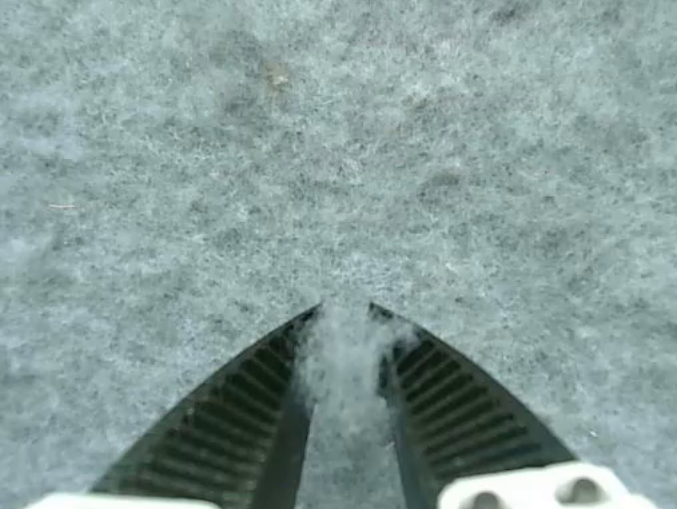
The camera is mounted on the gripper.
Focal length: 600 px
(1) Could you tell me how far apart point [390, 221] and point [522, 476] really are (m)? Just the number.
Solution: 0.071
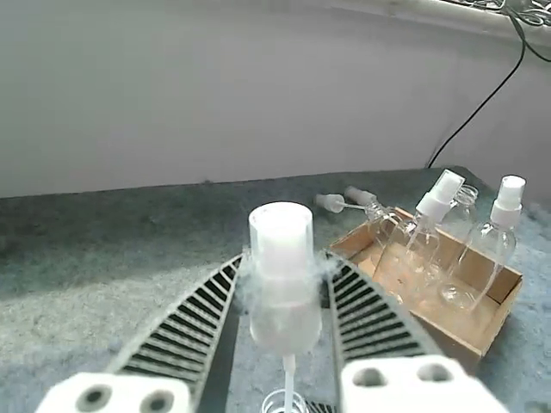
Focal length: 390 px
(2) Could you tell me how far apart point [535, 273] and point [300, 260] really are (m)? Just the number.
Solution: 0.546
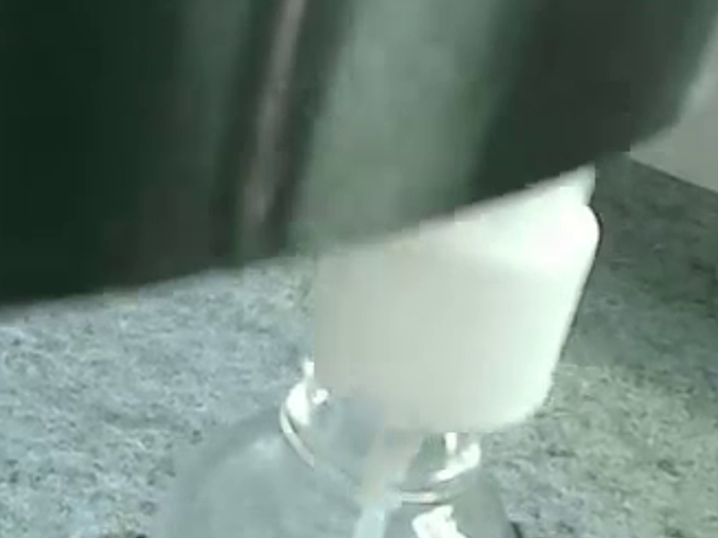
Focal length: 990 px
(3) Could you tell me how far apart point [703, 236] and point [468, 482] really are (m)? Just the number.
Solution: 0.351
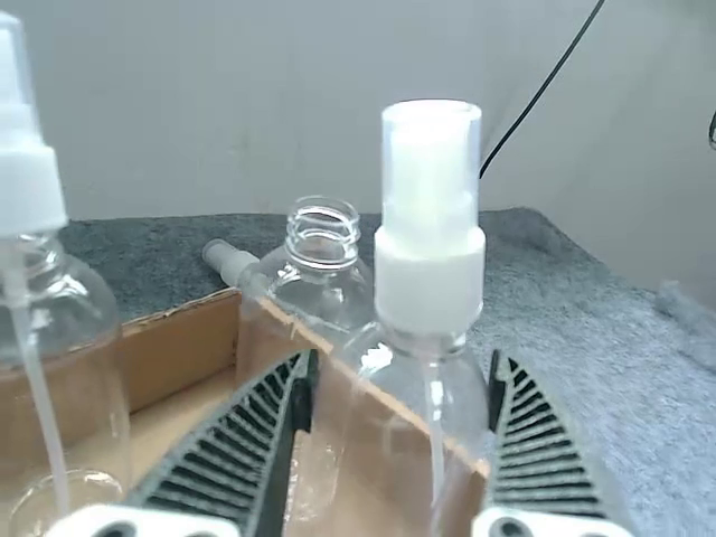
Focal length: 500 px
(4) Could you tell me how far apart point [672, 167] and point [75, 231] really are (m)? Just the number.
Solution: 0.571
